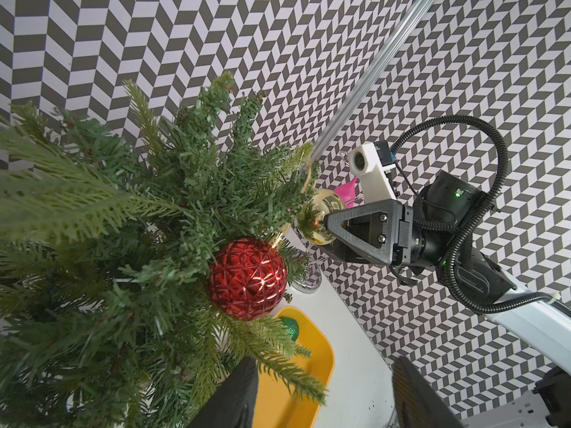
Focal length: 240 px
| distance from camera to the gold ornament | 24.9 cm. |
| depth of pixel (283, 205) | 16.5 cm. |
